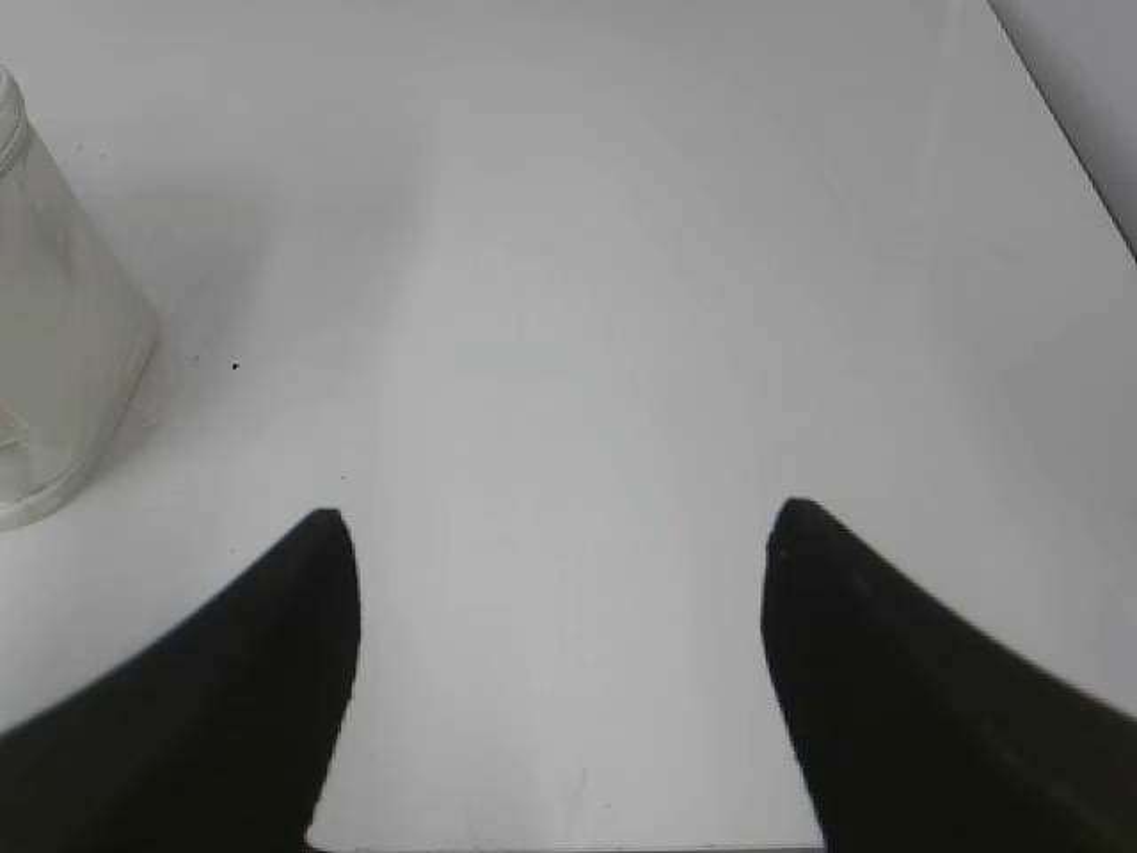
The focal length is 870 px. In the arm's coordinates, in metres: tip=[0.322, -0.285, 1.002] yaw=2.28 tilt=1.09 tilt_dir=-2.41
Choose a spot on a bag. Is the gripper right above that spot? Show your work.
Bag: at (52, 356)
Spot straight below the gripper: below the picture
Error right in the picture ≈ -0.203 m
Error up in the picture ≈ 0.174 m
Picture right, in the arm's axes = (cos(yaw), sin(yaw)) = (cos(2.28), sin(2.28)) = (-0.651, 0.759)
Picture up, in the arm's axes = (-sin(yaw), cos(yaw)) = (-0.759, -0.651)
Move = error right * picture right + error up * picture up = -0.203 * (-0.651, 0.759) + 0.174 * (-0.759, -0.651) = (0.000, -0.267) m
Target = tip + move = (0.322, -0.285) + (0.000, -0.267) = (0.322, -0.552) m
Length of the move = sqrt(0.000^2 + (-0.267)^2) = 0.267 m
Lined up (within 0.02 m)? 0.267 >= 0.02, so no
